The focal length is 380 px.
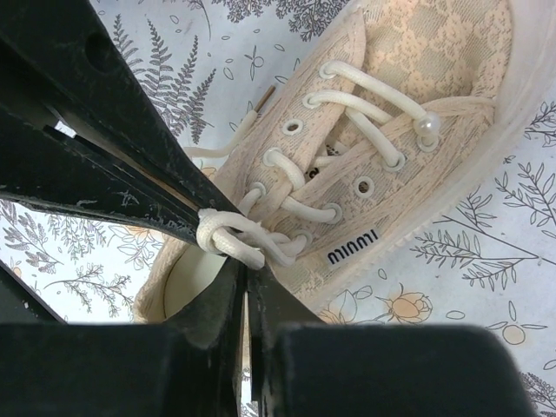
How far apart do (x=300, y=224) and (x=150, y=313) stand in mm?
74

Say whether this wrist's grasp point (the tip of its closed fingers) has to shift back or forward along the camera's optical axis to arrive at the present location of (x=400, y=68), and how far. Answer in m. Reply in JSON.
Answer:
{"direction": "forward", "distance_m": 0.025}

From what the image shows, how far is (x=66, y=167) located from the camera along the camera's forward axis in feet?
0.275

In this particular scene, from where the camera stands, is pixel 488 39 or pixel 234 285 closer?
pixel 234 285

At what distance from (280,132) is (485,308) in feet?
0.439

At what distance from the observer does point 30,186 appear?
7.8 centimetres

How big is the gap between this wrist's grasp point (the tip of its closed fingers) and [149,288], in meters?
0.046

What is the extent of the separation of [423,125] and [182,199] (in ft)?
0.308

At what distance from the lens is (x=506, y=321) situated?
0.189 metres

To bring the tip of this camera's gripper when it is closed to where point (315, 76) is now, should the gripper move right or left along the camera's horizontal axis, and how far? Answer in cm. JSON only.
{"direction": "right", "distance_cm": 2.9}

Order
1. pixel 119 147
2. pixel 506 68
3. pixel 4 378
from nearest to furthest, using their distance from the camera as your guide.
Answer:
pixel 4 378, pixel 119 147, pixel 506 68

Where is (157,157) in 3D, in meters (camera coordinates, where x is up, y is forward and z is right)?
(0.014, 0.101, -0.033)

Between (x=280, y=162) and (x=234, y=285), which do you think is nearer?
(x=234, y=285)

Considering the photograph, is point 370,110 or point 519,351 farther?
point 519,351

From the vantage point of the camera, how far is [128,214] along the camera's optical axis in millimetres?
101

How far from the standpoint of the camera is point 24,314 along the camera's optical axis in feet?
0.955

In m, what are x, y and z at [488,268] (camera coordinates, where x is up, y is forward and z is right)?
(-0.029, 0.191, 0.103)

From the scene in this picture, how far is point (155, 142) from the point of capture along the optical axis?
100 mm

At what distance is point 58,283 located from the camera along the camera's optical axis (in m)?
0.281

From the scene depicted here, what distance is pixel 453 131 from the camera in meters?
0.152

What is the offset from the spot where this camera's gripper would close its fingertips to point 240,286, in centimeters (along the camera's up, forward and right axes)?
(-0.2, -4.2, 0.2)

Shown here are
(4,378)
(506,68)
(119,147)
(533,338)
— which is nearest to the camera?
(4,378)

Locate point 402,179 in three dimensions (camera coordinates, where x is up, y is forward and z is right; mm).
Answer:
(11, 153, 49)

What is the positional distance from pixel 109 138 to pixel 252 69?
0.523ft

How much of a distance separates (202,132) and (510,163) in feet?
0.564

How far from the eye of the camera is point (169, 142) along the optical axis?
0.341 ft

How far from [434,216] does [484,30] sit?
0.252 feet
